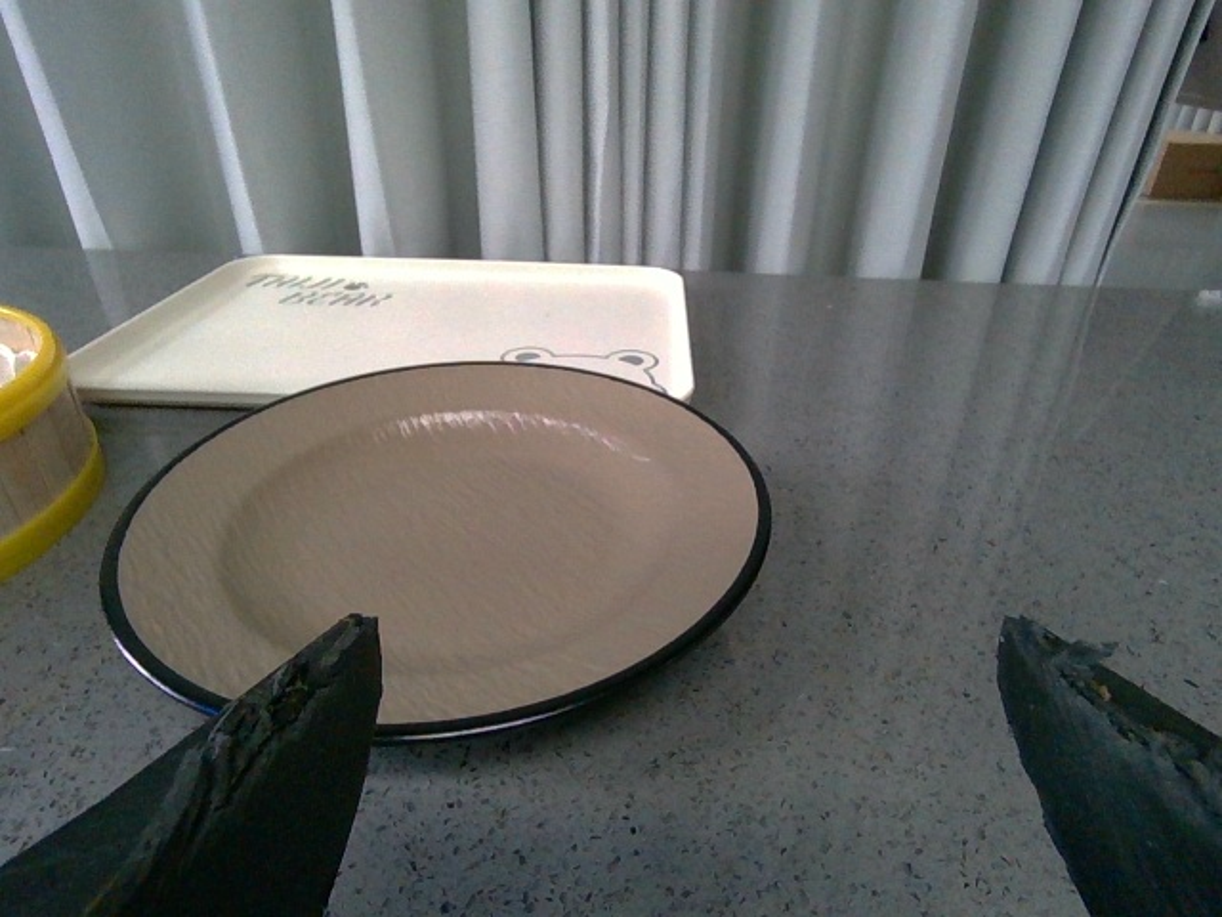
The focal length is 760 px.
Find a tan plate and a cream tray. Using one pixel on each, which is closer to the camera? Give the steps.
Tan plate: at (442, 526), depth ≈ 30.6 cm
Cream tray: at (403, 316), depth ≈ 57.6 cm
Compare the depths: 30.6 < 57.6
Closer: tan plate
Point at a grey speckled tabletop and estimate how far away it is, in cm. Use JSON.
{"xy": [955, 497], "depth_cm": 36.7}
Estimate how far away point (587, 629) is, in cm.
25.2
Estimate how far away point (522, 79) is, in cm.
60.9
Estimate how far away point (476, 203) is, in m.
0.694
